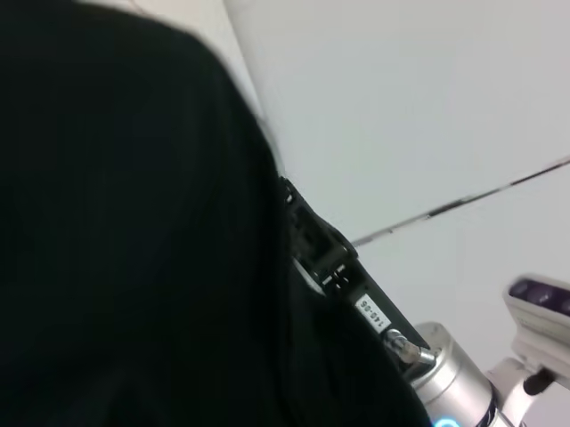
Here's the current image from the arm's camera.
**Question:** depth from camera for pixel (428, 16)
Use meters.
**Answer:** 0.693

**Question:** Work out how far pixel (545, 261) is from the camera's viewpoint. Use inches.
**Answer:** 24.5

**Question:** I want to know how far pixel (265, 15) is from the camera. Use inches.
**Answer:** 30.2

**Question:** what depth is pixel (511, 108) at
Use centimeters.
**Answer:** 65.0

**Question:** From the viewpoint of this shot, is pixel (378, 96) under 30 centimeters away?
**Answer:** No.

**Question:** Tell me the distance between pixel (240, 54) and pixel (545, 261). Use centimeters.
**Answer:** 46.9

